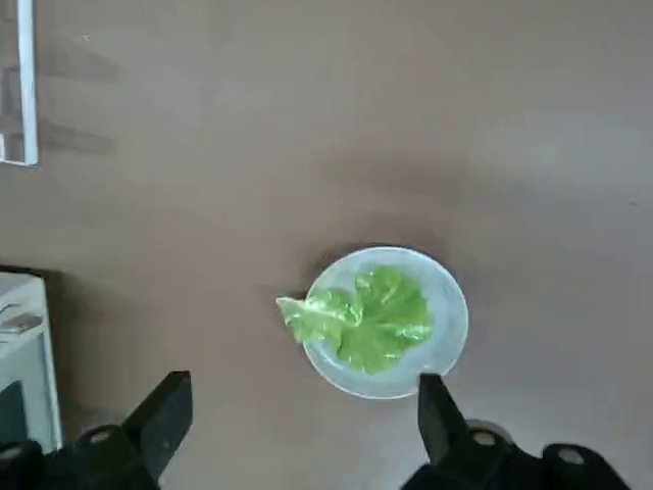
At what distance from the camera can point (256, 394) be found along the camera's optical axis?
0.488m

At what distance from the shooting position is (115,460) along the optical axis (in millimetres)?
87

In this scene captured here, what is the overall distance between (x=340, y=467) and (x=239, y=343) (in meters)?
0.217

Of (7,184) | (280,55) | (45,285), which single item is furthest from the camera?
(45,285)

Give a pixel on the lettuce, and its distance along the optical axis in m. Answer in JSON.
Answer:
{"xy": [360, 315], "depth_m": 0.444}

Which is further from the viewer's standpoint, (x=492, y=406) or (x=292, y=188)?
(x=492, y=406)

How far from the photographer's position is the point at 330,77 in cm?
38.4

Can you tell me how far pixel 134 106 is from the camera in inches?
15.58

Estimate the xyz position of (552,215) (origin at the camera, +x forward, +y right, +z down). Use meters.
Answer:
(0.417, 0.238, -0.037)

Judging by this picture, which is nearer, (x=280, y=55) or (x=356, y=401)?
(x=280, y=55)

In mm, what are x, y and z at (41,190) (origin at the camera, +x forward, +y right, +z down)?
(421, -308, -65)

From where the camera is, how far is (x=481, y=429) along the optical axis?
3.98 inches

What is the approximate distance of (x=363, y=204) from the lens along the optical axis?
41.9cm

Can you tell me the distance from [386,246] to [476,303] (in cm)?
12.5

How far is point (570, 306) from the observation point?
44.6 centimetres

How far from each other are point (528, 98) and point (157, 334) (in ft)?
1.563

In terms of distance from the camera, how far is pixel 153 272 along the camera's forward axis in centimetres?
44.5

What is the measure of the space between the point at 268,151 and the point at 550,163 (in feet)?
0.946

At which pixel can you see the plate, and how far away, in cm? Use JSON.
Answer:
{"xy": [446, 317], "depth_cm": 44.2}
